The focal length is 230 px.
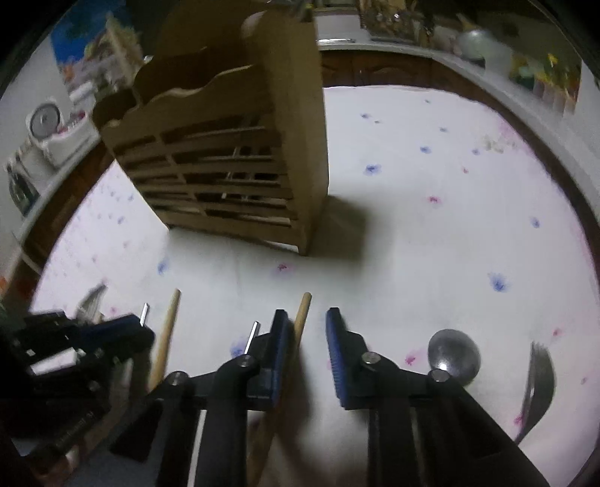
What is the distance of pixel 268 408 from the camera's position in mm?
66

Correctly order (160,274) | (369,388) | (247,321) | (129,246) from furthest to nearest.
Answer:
(129,246) > (160,274) > (247,321) > (369,388)

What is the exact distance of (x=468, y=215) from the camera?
14.9 centimetres

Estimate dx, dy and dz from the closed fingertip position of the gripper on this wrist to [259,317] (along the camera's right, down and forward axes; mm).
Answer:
(-28, -1, 3)

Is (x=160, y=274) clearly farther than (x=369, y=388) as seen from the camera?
Yes

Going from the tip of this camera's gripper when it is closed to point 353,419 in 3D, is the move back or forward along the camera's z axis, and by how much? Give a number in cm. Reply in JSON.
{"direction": "back", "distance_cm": 3.6}

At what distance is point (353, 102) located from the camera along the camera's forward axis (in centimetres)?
28.3

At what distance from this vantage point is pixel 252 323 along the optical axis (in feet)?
0.428

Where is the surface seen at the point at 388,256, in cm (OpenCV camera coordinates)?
(5.4, -0.1, 14.2)

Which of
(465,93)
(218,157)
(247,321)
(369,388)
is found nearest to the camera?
(369,388)

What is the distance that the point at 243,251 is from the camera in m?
0.160

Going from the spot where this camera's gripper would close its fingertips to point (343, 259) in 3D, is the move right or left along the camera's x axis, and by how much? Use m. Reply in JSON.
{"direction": "right", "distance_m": 0.023}

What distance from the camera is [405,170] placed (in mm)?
186

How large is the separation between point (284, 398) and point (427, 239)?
13.4 cm

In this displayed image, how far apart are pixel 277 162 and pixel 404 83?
3.608 feet

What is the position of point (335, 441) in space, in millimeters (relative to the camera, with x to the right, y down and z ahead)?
(15, 93, 88)

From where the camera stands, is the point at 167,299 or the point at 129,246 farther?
the point at 129,246

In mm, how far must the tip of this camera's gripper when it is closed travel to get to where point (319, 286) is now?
22

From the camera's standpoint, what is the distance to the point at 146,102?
0.250 ft

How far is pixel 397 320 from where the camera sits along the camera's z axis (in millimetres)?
119

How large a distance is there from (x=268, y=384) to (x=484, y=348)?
0.396ft

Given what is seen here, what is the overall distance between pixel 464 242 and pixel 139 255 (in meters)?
0.272

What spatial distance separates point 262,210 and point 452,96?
1.314 ft

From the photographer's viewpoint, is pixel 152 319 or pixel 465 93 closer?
pixel 152 319

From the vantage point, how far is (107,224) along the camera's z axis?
0.721 feet

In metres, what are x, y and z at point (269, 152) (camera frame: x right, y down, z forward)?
(-0.016, -0.047, 0.096)

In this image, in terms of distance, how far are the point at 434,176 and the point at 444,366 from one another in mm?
160
